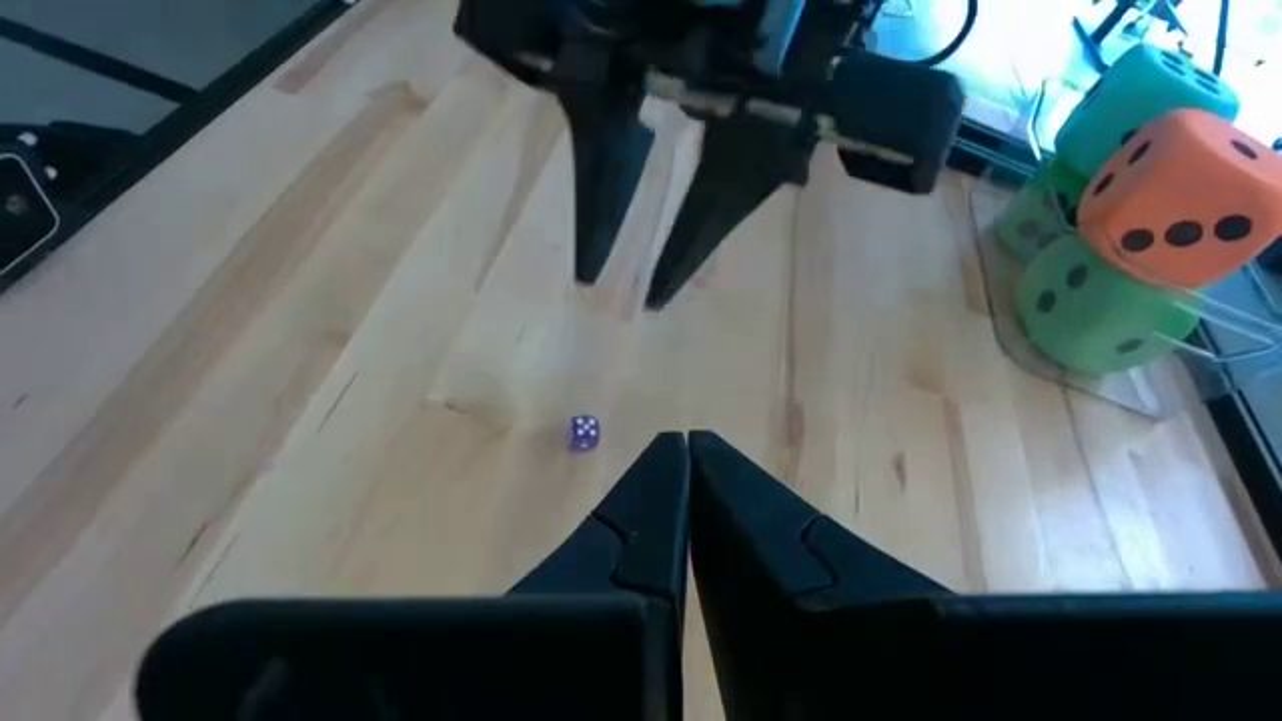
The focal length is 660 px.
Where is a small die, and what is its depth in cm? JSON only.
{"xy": [585, 427], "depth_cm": 33.0}
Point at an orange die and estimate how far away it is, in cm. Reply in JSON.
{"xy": [1182, 201], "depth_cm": 38.1}
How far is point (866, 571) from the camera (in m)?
0.062
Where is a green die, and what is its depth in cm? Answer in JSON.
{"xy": [1106, 321], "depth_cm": 44.0}
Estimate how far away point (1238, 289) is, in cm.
46.5
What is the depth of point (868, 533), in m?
0.343
